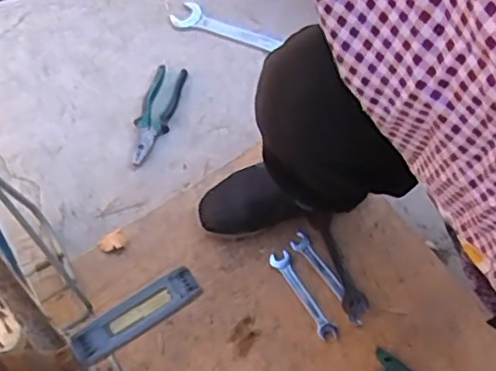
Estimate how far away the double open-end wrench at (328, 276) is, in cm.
87.5
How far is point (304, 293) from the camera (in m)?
0.867
